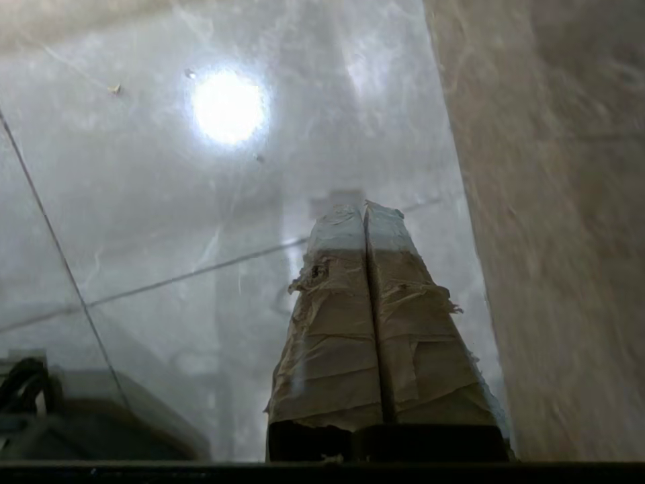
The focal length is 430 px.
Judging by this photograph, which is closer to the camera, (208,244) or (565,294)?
(565,294)

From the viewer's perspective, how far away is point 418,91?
593 mm

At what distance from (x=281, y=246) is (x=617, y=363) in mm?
412

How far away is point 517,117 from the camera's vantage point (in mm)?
440

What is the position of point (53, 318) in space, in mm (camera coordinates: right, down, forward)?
(-376, 107, 603)

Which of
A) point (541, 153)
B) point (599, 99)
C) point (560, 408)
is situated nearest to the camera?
point (599, 99)

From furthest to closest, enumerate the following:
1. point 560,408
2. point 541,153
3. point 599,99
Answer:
point 560,408 → point 541,153 → point 599,99

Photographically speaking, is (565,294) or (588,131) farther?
(565,294)

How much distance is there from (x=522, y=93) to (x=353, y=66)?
238 millimetres

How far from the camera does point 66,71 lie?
544 millimetres

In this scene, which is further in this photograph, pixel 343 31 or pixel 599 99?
pixel 343 31

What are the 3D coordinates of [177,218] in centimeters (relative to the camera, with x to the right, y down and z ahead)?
(-19.7, -3.1, 59.3)

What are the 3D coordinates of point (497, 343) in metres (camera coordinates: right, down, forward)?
(0.275, 0.159, 0.670)

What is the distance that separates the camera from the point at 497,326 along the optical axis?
2.134 feet

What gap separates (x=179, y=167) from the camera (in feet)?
1.903

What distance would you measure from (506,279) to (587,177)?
23.6 centimetres

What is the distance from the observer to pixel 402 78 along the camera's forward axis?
0.588 meters

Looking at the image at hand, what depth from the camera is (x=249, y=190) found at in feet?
1.953

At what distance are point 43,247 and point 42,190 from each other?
0.076m

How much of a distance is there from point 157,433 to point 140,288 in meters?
0.233

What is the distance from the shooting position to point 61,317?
604 mm

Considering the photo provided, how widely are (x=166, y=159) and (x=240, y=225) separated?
130 millimetres

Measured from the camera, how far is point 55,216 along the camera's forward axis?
22.69 inches
